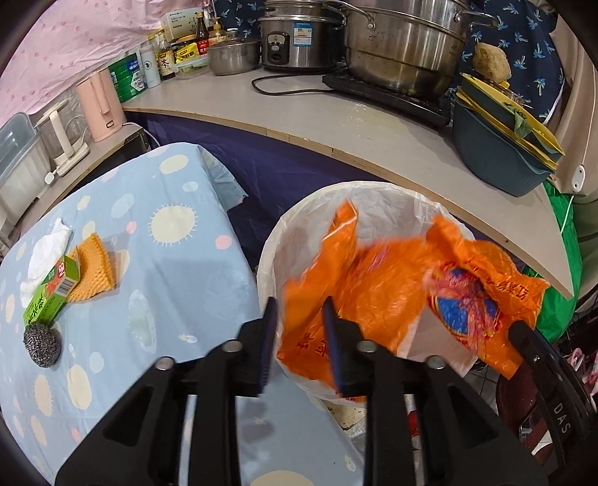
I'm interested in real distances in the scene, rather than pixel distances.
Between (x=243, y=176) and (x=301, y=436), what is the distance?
56.9cm

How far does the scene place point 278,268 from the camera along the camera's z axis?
0.217 meters

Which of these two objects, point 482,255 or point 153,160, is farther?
point 153,160

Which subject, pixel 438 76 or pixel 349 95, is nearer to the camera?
pixel 438 76

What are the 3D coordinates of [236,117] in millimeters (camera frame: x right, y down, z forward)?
(-113, -223, 355)

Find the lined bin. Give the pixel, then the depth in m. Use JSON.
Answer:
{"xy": [378, 194], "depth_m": 0.278}

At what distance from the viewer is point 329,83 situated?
0.403 m

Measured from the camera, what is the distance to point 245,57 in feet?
1.749

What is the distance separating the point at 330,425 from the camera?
0.497 ft

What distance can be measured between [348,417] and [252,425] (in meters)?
0.265

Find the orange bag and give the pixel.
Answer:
(378, 295)

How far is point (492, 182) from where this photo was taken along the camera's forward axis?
274mm

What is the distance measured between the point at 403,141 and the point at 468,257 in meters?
0.251

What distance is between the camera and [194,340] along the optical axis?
0.183 m

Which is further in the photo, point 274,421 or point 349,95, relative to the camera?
point 349,95

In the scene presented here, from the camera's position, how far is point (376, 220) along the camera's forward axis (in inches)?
12.13

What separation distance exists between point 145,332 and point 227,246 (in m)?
0.131

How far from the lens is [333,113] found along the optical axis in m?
0.365

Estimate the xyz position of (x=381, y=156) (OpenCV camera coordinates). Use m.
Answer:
(0.112, -0.120, 0.289)
